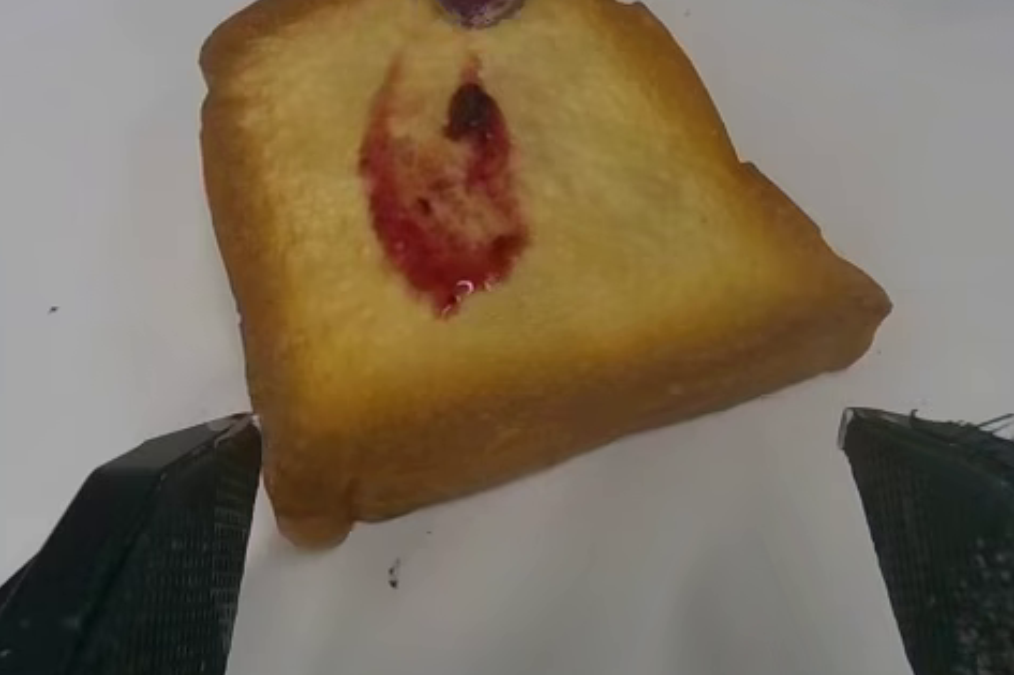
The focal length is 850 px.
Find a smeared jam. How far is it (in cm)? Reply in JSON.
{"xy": [440, 196], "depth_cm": 16.4}
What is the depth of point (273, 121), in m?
0.176
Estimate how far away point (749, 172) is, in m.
0.166
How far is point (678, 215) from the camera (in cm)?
16.0
